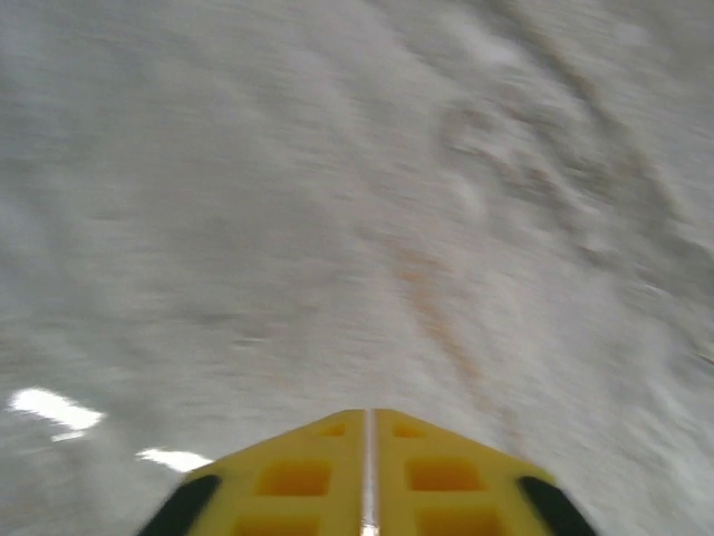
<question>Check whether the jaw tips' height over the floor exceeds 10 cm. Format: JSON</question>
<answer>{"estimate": false}</answer>
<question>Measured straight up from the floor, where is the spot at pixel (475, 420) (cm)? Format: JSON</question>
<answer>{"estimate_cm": 0.0}</answer>
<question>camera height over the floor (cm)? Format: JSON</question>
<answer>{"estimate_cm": 16.1}</answer>
